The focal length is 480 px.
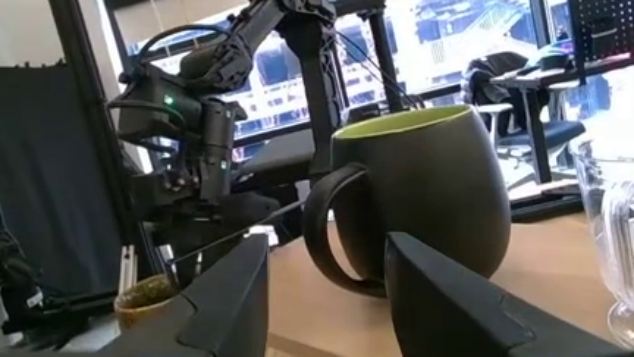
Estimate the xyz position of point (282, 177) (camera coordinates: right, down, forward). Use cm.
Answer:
(-8.2, -0.4, 111.0)

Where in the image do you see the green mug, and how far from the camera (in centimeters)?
(426, 193), 25.2 centimeters

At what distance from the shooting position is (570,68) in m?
2.25

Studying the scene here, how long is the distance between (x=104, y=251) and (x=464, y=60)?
9.442ft

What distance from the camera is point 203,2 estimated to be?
3403 mm

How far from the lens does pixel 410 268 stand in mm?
90

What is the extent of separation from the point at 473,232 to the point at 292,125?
3309mm

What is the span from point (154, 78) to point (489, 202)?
0.33 m

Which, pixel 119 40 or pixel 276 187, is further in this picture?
pixel 119 40

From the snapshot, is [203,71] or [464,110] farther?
[203,71]

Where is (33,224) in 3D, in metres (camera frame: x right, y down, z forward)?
(-1.732, 0.278, 2.790)

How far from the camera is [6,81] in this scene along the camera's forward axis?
2.93 metres

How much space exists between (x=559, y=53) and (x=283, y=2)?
2172 millimetres

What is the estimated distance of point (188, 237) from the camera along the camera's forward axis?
1.687ft

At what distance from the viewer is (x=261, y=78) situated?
345.8 centimetres

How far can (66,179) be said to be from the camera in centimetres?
301.3

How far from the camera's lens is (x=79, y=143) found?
3154 mm
